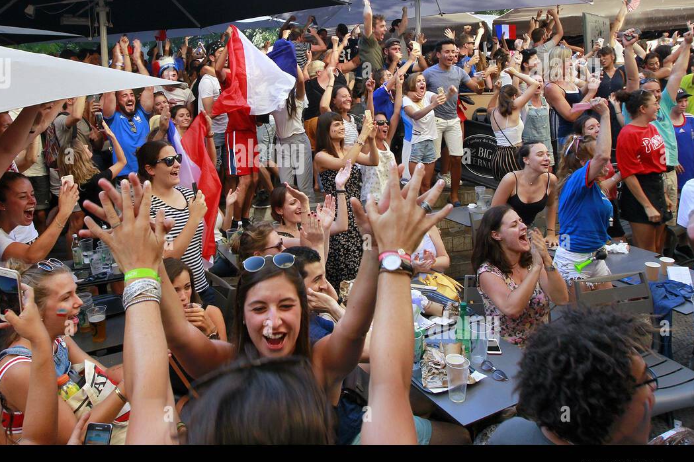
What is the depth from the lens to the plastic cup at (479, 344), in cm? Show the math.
Edge pixels: (478, 322), (478, 370)
True span parallel to the image plane ≈ 27.9 cm
Span in the image = 370 - 322 = 48 px
Focal length ≈ 580 px
Depth = focal length × true span / span in the image = 580 × 27.9 / 48 = 337.1 cm
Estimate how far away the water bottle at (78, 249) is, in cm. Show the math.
Edge pixels: (74, 233), (78, 268)
True span parallel to the image plane ≈ 29.7 cm
Span in the image = √((78 - 74)² + (268 - 233)²) = 35 px
Depth = focal length × true span / span in the image = 580 × 29.7 / 35 = 492.2 cm
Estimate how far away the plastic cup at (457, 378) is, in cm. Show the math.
Edge pixels: (456, 353), (460, 402)
True span parallel to the image plane ≈ 25.7 cm
Span in the image = √((460 - 456)² + (402 - 353)²) = 49 px
Depth = focal length × true span / span in the image = 580 × 25.7 / 49 = 304.2 cm
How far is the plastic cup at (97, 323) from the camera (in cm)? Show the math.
Edge pixels: (95, 304), (97, 342)
True span parallel to the image plane ≈ 26.2 cm
Span in the image = √((97 - 95)² + (342 - 304)²) = 38 px
Depth = focal length × true span / span in the image = 580 × 26.2 / 38 = 399.9 cm
